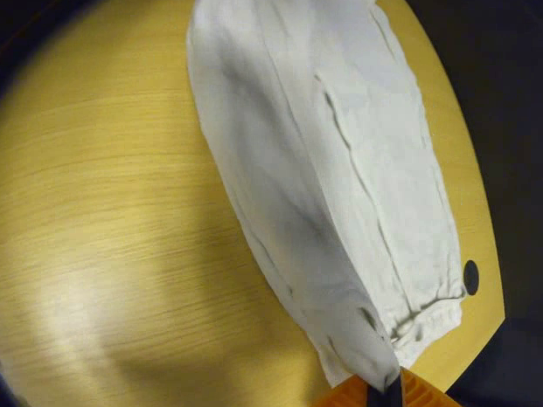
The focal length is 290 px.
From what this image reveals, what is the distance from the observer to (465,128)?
40.0 cm

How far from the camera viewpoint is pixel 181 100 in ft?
0.60

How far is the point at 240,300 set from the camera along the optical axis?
0.538 feet

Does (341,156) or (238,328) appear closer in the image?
(238,328)

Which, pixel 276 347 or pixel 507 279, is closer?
pixel 276 347

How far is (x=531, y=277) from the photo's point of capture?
0.941ft

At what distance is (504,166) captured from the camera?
13.17 inches

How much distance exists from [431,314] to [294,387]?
0.18 m

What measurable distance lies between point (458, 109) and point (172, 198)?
50.0 centimetres

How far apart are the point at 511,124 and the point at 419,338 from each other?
398mm

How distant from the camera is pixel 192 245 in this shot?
164 mm

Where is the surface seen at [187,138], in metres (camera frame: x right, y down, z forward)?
(-0.059, -0.049, 0.179)

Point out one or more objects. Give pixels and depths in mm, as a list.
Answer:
- gathered hem (421, 319): 224 mm

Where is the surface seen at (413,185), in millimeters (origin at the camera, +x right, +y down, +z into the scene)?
(148, -25, 272)

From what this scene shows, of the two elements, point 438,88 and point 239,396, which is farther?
point 438,88

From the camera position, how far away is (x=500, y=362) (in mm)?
291

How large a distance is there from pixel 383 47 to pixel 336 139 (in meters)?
0.20

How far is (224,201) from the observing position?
17.9 cm
